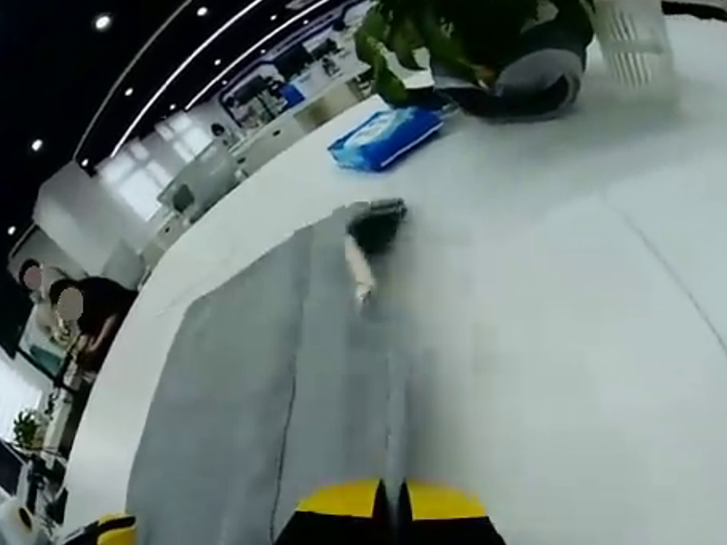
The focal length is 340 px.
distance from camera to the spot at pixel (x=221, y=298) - 0.38 meters
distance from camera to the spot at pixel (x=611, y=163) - 0.19 meters
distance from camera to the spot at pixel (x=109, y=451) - 0.37 meters
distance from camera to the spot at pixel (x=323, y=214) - 0.40 meters
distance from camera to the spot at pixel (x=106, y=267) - 1.98 meters
